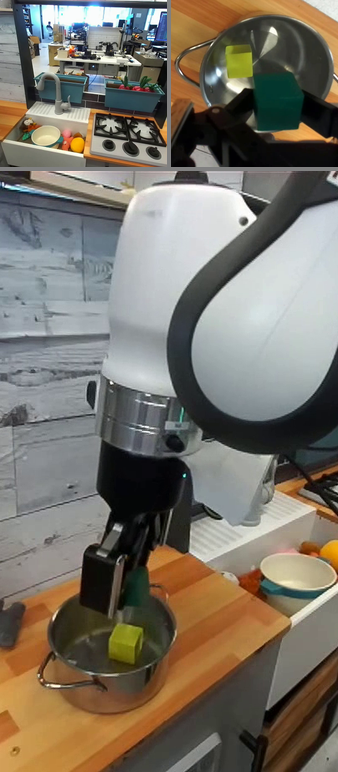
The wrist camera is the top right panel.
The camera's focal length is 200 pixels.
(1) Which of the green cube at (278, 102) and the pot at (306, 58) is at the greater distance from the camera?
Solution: pot
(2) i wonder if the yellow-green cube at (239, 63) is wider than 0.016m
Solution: yes
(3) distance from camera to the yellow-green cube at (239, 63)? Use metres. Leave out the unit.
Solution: 0.220
